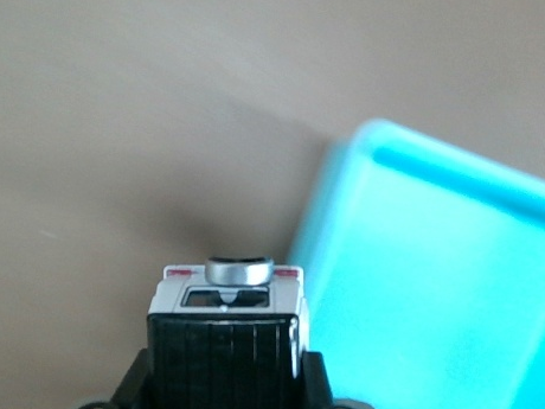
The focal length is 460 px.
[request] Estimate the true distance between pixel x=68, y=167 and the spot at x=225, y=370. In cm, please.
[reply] 24.3
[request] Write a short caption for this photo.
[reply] Blurry close-up beside a blue plastic container
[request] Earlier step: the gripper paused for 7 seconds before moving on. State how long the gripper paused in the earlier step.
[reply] The gripper paused for 7 seconds.
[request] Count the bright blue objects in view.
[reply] There is one bright blue object.
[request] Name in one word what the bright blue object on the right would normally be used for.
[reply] Storage
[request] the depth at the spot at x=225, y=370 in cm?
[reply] 13.7
